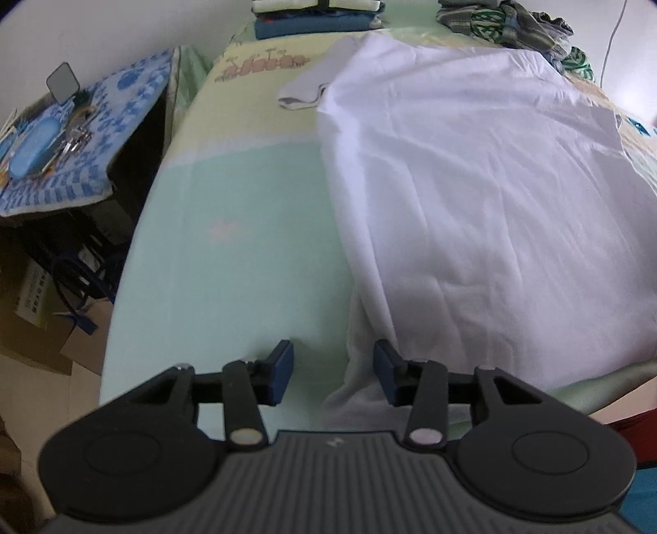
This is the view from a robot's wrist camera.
From the viewpoint, the blue-patterned side table seen at 95,123 is farther than the white T-shirt seen at 472,185 by approximately 14.0cm.
In this photo, of the spot at pixel 151,95 and the spot at pixel 438,116, the more distant one is the spot at pixel 151,95.
Seen from the camera, the spot at pixel 466,44 lies at a depth of 41.2cm.
